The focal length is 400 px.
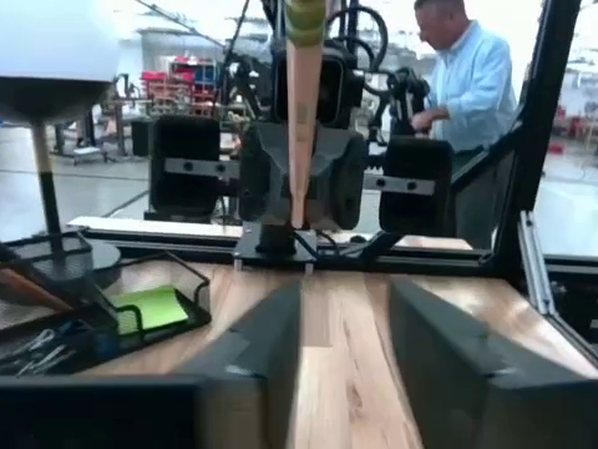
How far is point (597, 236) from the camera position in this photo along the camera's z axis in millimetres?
3050

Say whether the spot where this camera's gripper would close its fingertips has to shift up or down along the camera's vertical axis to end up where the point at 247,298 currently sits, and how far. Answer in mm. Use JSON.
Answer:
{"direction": "down", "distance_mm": 78}

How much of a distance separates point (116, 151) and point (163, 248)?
17.478 feet

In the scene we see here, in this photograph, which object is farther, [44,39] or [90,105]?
[90,105]

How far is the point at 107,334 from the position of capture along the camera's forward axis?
0.40 metres

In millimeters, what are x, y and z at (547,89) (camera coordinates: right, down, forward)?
(341, -186, 537)

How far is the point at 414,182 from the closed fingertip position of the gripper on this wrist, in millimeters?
155

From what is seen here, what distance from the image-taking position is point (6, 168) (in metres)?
4.74

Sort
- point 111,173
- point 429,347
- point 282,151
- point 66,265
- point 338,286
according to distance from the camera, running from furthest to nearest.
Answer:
point 111,173 → point 338,286 → point 66,265 → point 282,151 → point 429,347

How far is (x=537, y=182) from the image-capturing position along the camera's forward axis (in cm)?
57.6

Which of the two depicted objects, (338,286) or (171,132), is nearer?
(171,132)

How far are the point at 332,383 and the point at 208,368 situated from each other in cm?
34.9

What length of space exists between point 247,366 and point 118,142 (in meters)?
5.82

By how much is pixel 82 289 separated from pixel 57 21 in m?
0.29

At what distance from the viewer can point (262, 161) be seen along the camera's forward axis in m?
0.25

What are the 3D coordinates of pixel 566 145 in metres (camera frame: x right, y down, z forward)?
(3.052, -0.904, 4.455)

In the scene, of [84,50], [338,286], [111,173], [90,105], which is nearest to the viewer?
[84,50]

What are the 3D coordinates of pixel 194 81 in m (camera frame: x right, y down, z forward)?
(-1.135, -1.563, 4.467)

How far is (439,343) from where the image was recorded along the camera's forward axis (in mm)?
72

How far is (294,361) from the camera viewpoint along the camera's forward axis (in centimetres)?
8.9

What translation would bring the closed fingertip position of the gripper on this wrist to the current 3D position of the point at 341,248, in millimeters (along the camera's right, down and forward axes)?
(55, 19, 544)

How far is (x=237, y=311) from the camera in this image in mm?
505

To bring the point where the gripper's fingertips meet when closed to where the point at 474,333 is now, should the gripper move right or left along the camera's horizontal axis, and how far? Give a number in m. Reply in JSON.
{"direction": "right", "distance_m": 0.017}

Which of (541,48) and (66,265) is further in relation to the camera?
(541,48)

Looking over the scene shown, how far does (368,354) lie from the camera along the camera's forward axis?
42.8cm

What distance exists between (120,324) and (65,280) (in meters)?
0.07

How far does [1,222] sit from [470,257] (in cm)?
353.0
